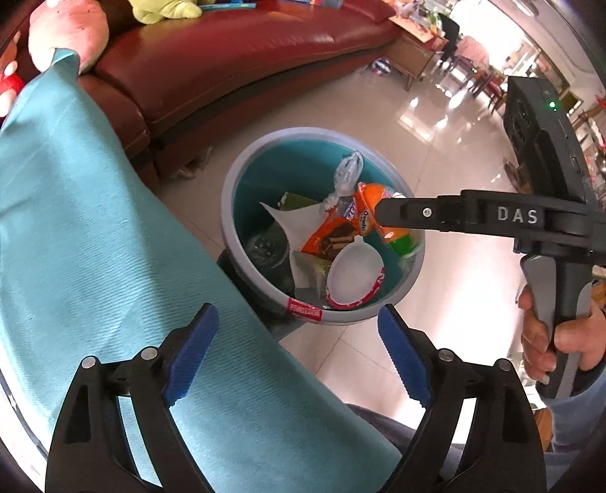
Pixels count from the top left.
Quick one: depth of the surface at column 372, row 253? Use centimetres. 24.2 cm
depth of the surface at column 204, row 432
Use centimetres. 9.0 cm
Work out whether the surface at column 400, row 82 or the surface at column 308, row 434 is the more distant one. the surface at column 400, row 82
How far into the scene is the surface at column 286, row 264, counting from the camera? Use centimetres. 26.8 cm
